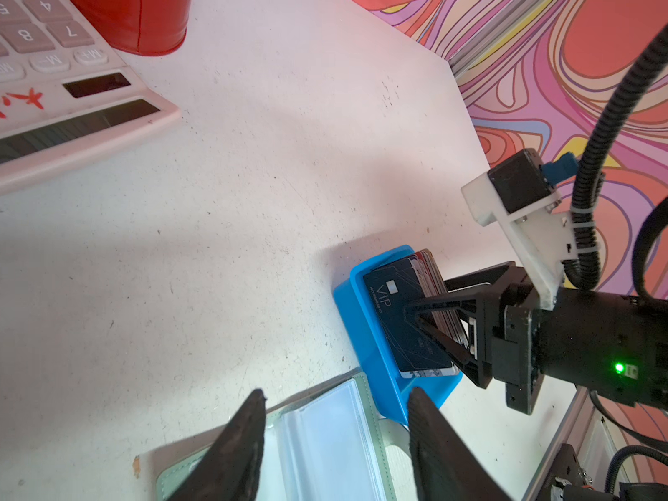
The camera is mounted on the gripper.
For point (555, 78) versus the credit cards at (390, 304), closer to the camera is the credit cards at (390, 304).
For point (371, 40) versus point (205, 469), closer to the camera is point (205, 469).
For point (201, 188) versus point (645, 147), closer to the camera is point (201, 188).
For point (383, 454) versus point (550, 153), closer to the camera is point (383, 454).
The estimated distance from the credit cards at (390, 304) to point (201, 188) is 0.178 m.
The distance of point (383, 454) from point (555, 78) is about 0.721 m.
